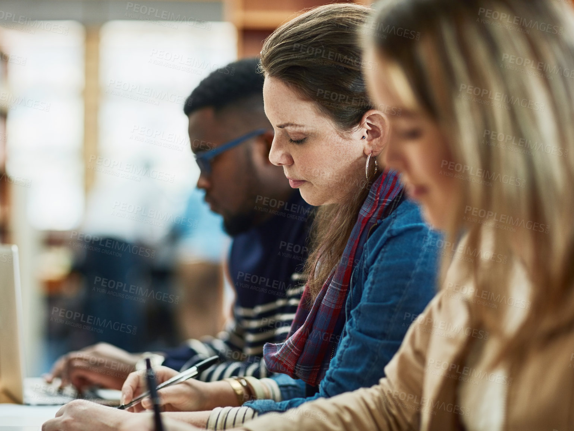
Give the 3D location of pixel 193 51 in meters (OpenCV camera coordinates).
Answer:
(-0.94, -1.64, 5.73)

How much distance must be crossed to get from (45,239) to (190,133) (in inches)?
171

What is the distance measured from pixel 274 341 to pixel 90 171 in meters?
4.72

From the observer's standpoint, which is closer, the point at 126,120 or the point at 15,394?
the point at 15,394

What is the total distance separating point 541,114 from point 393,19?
0.20 m

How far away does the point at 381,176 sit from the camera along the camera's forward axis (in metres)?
0.95

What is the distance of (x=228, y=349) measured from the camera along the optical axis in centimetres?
158

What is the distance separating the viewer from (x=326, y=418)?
0.73 m

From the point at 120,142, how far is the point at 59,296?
1.64m

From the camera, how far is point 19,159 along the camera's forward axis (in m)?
5.68

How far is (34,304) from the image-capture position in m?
4.11

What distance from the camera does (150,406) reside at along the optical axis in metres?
0.94

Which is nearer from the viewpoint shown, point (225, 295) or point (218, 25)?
point (225, 295)

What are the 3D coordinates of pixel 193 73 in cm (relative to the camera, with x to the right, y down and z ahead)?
(-80, -121, 487)

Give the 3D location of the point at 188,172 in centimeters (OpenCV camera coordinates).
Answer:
(-96, -42, 559)

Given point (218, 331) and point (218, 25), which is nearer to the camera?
point (218, 331)

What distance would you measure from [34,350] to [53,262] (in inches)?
51.6

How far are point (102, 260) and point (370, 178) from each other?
9.46 ft

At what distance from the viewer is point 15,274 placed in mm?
1265

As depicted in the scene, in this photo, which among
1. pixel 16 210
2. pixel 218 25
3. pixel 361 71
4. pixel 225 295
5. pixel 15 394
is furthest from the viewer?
pixel 218 25

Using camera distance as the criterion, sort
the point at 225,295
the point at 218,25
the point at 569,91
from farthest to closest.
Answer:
the point at 218,25
the point at 225,295
the point at 569,91

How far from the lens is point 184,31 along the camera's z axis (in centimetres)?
573

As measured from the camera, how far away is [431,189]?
644 millimetres
